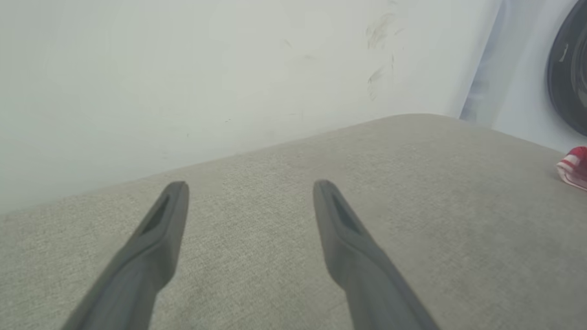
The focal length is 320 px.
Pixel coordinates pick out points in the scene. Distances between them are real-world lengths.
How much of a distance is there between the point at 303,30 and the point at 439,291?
0.462 meters

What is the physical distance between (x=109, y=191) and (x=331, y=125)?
483 mm

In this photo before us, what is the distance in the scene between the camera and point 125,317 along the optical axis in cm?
5.9

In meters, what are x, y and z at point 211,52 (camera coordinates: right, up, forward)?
(-0.118, 0.163, 0.447)

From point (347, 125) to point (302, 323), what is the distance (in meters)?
0.583

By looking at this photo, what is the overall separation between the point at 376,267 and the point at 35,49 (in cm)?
41.1

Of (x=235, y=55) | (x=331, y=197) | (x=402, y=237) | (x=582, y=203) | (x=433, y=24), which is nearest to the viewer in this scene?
(x=331, y=197)

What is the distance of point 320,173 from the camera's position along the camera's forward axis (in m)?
0.315

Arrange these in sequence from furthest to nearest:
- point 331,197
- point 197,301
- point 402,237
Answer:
point 402,237
point 197,301
point 331,197

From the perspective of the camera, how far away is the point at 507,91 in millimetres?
962

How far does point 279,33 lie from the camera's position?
1.675 feet

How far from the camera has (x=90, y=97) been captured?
1.204ft

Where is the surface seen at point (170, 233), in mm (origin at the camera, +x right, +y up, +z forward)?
(-32, -18, 80)

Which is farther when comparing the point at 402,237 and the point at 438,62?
the point at 438,62

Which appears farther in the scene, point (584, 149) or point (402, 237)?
point (584, 149)

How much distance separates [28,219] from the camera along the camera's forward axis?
0.741 feet

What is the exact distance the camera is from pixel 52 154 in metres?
0.361

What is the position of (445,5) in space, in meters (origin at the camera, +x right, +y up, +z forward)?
(0.350, 0.370, 0.762)

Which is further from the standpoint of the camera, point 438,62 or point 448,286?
point 438,62

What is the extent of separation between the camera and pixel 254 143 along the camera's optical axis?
1.847 ft

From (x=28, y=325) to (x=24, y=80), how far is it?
0.297 metres

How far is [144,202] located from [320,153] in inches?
7.76

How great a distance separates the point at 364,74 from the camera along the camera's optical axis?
26.72 inches
